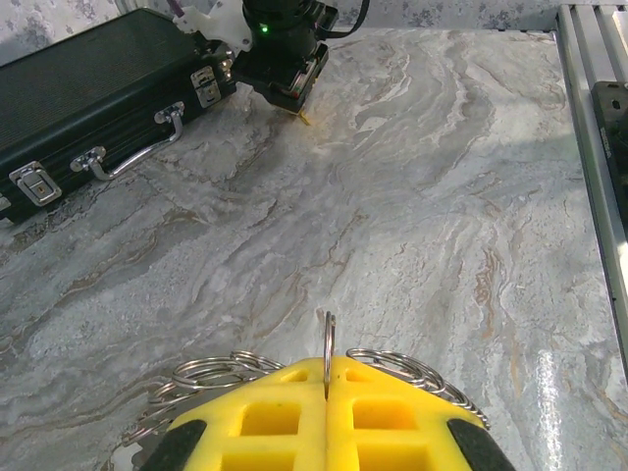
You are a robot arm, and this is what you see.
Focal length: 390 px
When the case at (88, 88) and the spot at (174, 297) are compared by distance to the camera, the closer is the spot at (174, 297).
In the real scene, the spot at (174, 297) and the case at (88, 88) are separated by 25 cm, point to point.
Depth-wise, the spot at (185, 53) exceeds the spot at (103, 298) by 10 cm.
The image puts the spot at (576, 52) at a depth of 47 cm.
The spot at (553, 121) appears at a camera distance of 39 cm.
